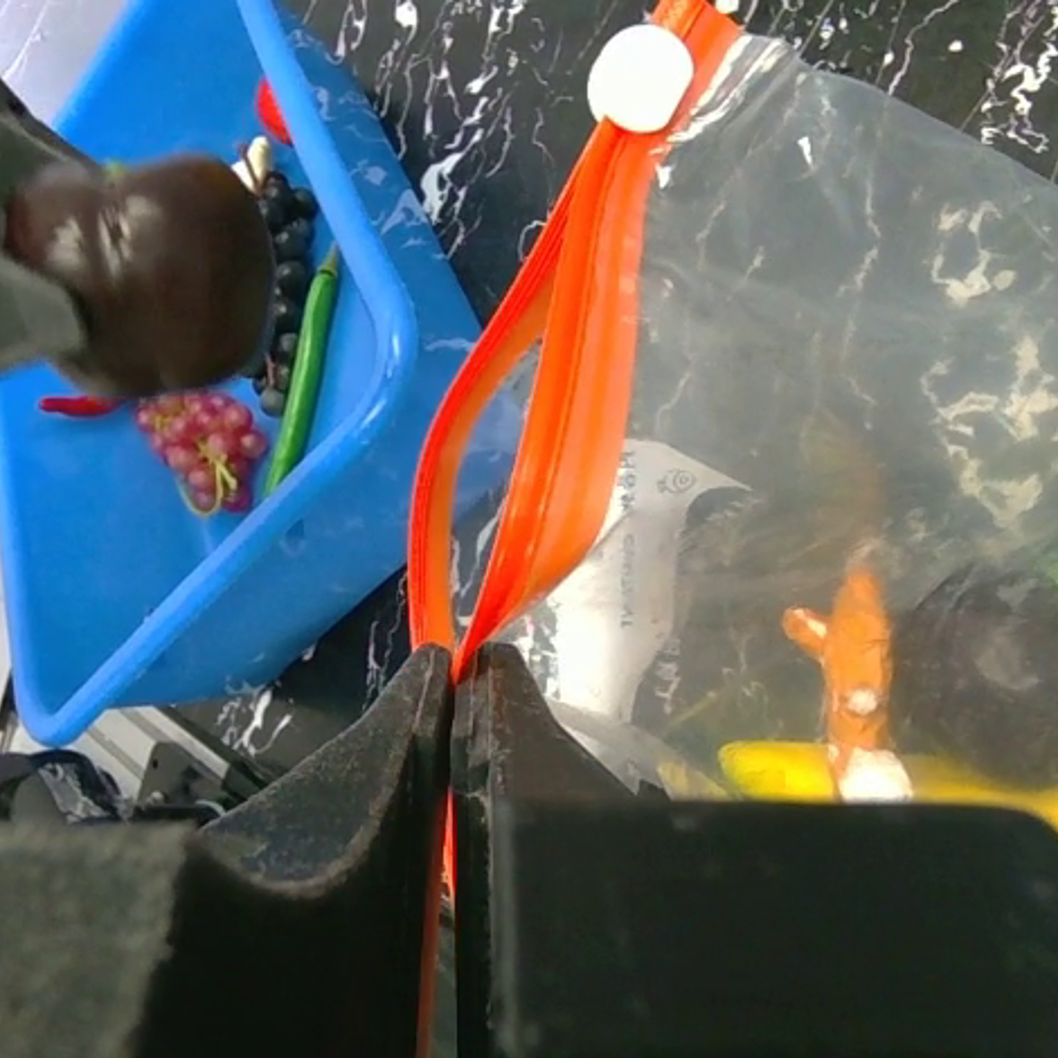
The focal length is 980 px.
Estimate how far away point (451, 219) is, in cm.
55.0
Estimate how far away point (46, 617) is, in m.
0.527
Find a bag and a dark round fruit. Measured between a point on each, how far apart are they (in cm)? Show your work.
Bag: pixel (964, 512), depth ≈ 34.9 cm
Dark round fruit: pixel (1011, 687), depth ≈ 32.4 cm
Offset across the image ≈ 6.0 cm
Depth offset = 34.9 - 32.4 = 2.5 cm
Total distance = sqrt(offset across the image^2 + depth offset^2) = sqrt(6.0^2 + 2.5^2) = 6.5 cm
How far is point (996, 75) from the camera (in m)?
0.368
